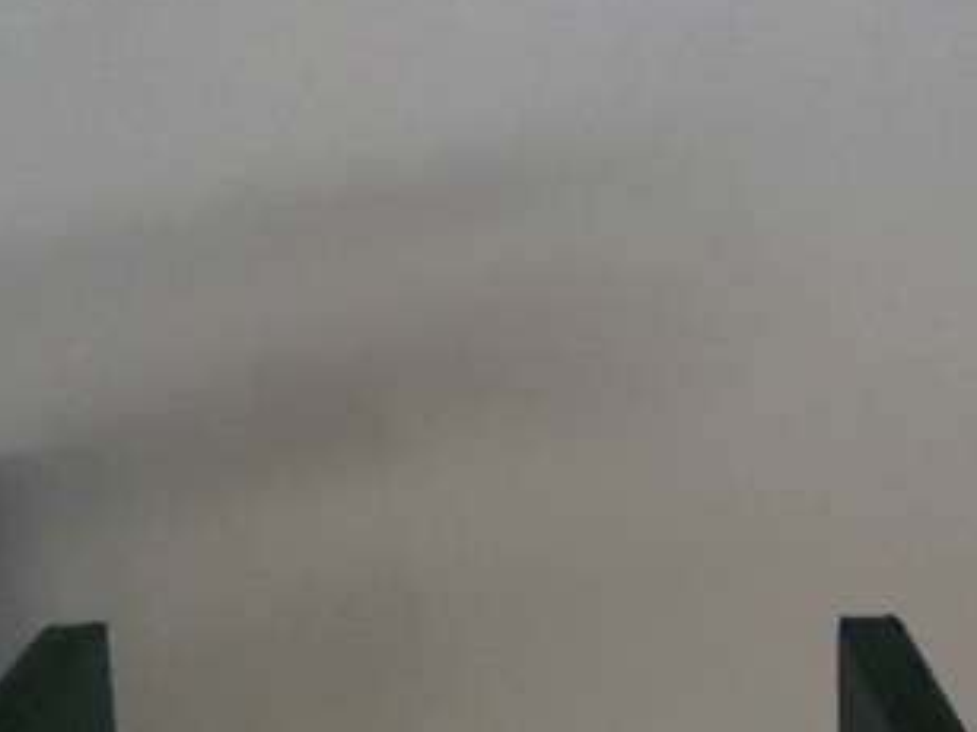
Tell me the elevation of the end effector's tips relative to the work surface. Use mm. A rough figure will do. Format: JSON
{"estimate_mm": 465}
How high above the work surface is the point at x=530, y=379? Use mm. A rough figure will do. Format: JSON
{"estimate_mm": 0}
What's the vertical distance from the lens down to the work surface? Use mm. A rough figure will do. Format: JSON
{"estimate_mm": 616}
